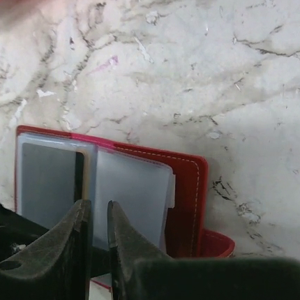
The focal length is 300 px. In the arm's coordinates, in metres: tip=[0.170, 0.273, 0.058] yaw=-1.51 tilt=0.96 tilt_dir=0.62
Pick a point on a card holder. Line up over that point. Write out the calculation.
Card holder: pixel (189, 192)
Where the gripper would land: (136, 196)
Gap right in the image ~ 0.030 m
Gap up in the image ~ 0.005 m
Image right, in the arm's axes = (cos(yaw), sin(yaw)) = (cos(-1.51), sin(-1.51)) = (0.061, -0.998)
Image up, in the arm's axes = (-sin(yaw), cos(yaw)) = (0.998, 0.061)
Move = gap right * image right + gap up * image up = 0.030 * (0.061, -0.998) + 0.005 * (0.998, 0.061) = (0.007, -0.030) m
Goal = tip + move = (0.170, 0.273) + (0.007, -0.030) = (0.177, 0.243) m
Length of the move = sqrt(0.007**2 + (-0.030)**2) = 0.031 m
Lined up before the move (within 0.02 m)? 0.031 >= 0.02, so no
